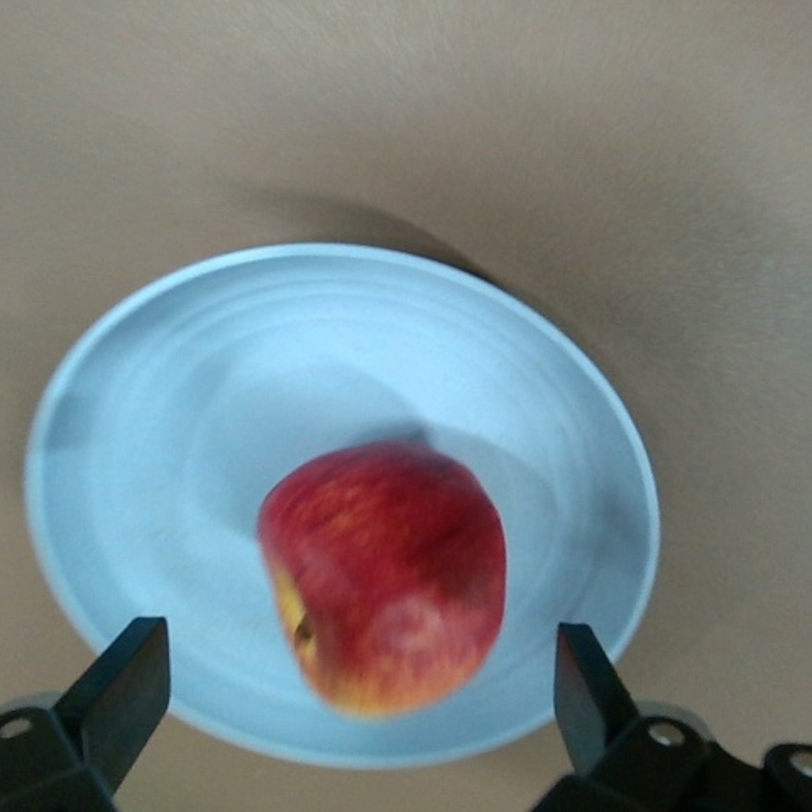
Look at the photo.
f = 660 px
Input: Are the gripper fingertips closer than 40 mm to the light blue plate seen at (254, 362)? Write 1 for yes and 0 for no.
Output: 0
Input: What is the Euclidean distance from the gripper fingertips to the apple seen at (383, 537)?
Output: 3.3 cm
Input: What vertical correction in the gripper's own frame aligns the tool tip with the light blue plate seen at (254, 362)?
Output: up by 7.4 cm
